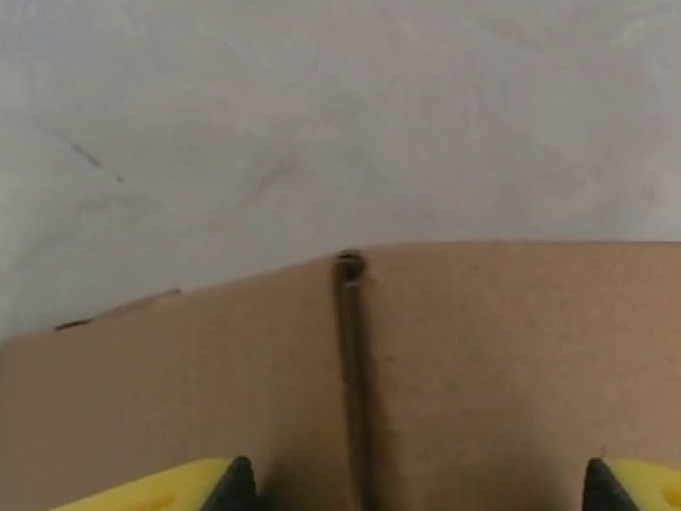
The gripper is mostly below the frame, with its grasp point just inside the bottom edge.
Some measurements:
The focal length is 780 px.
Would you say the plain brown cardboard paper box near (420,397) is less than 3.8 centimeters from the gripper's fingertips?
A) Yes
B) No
A) Yes
